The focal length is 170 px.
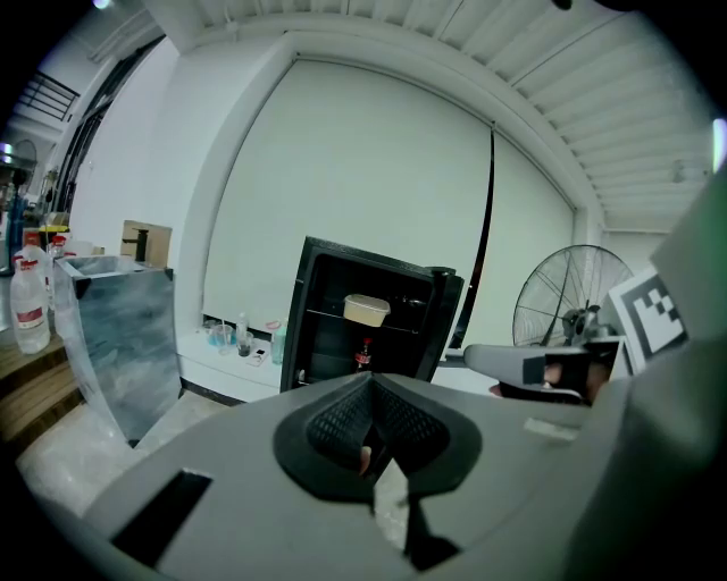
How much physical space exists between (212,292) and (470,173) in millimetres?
1949

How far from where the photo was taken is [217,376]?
0.760 m

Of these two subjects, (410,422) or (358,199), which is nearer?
(410,422)

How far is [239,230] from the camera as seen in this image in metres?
0.836

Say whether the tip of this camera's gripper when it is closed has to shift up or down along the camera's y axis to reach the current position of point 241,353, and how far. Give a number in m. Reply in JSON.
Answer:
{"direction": "down", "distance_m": 0.306}

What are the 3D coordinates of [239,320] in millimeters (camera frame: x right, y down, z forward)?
(-748, 183, 880)

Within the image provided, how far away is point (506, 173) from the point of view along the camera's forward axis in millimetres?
1046

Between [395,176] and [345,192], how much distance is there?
12.98 inches

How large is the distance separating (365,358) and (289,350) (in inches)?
11.77

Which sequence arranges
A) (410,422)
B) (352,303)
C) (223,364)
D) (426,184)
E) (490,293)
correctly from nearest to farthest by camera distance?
(410,422) < (352,303) < (223,364) < (426,184) < (490,293)

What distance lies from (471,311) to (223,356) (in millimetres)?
1639

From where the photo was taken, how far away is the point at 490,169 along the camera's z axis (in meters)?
1.033

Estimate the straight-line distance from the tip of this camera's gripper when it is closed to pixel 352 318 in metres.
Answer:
0.312

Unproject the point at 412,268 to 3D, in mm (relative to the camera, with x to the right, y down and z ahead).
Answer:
(126, -57, 437)

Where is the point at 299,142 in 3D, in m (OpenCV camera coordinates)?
(-0.395, -0.892, 0.807)

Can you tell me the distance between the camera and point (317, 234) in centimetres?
90.9

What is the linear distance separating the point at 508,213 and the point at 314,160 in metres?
1.487

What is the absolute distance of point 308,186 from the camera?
0.861 metres

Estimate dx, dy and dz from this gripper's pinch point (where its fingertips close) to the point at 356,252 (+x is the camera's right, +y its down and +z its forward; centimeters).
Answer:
(-2.9, -14.5, 30.2)

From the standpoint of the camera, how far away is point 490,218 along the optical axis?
107.1cm

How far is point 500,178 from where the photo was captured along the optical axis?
41.10 inches

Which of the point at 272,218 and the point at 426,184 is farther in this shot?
the point at 426,184

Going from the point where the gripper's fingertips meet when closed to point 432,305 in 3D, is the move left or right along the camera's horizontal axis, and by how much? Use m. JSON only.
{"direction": "right", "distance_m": 0.177}

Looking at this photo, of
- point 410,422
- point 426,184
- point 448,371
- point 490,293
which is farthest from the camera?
point 448,371

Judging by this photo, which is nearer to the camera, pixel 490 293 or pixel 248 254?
pixel 248 254

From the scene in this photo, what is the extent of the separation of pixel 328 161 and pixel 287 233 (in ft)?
1.600

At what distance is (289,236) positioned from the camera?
0.886 meters
